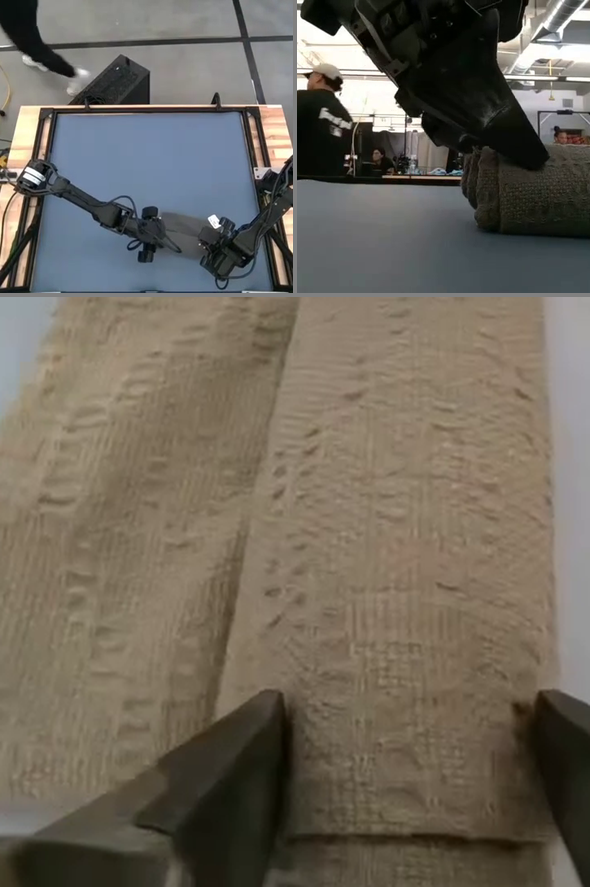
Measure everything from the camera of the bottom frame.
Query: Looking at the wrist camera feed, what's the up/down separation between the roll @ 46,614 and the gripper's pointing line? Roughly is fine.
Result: 1 cm up
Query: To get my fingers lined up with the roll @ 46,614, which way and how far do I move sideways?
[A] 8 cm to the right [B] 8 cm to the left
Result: B
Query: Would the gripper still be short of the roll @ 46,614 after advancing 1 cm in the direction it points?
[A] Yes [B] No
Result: A
